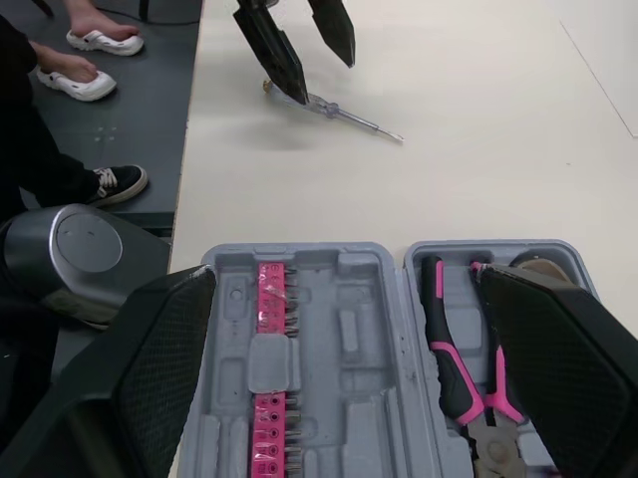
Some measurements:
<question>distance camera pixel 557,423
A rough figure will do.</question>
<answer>around 3in</answer>
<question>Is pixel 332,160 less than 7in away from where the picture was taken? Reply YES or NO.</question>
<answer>NO</answer>
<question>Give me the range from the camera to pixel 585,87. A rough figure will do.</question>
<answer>around 15in</answer>
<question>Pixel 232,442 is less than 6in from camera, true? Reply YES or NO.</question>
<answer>NO</answer>
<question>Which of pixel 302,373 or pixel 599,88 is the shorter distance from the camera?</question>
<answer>pixel 302,373</answer>
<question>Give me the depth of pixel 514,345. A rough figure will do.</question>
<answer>around 3in</answer>
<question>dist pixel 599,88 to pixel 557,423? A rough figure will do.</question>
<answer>around 17in</answer>
